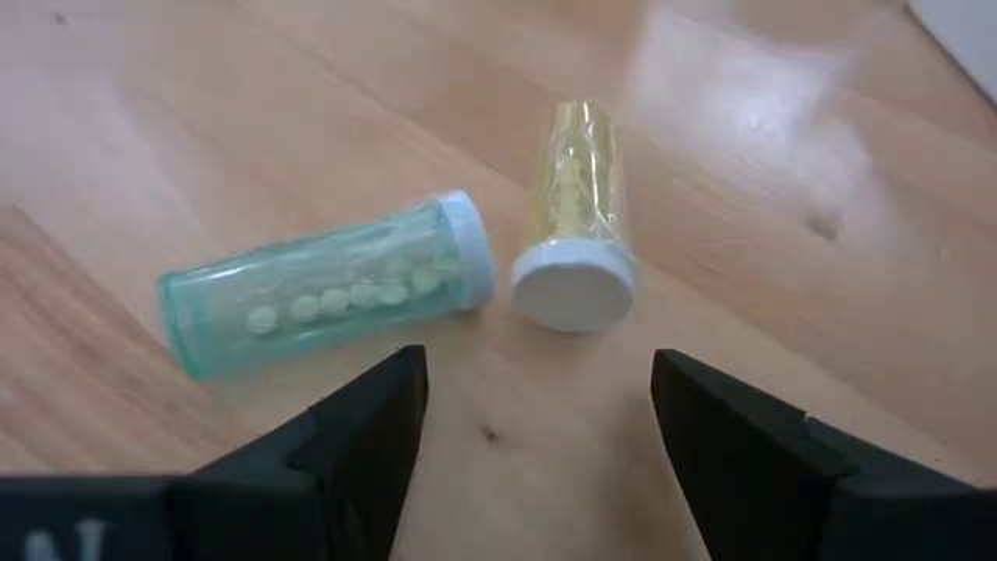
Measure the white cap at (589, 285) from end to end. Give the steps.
Physical size ≈ 2.5 cm
Edges: (513, 285), (634, 285)
Apparent size = 634 - 513 = 121 px
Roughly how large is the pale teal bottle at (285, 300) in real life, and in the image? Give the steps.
Physical size ≈ 6.0 cm
Edges: (169, 334), (486, 242)
Apparent size = √((486 - 169)² + (334 - 242)²) = 330 px
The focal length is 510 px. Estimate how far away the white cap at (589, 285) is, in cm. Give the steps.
Depth = focal length × physical size / apparent size = 510 × 2.5 / 121 = 10.5 cm
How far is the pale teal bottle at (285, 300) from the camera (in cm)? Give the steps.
Depth = focal length × physical size / apparent size = 510 × 6.0 / 330 = 9.3 cm
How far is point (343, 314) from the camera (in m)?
0.10
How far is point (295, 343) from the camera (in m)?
0.10
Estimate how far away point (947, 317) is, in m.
0.14
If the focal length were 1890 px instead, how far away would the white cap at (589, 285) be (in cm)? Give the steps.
Depth = focal length × physical size / apparent size = 1890 × 2.5 / 121 = 39.0 cm
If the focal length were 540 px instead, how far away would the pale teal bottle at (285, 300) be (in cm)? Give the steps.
Depth = focal length × physical size / apparent size = 540 × 6.0 / 330 = 9.8 cm
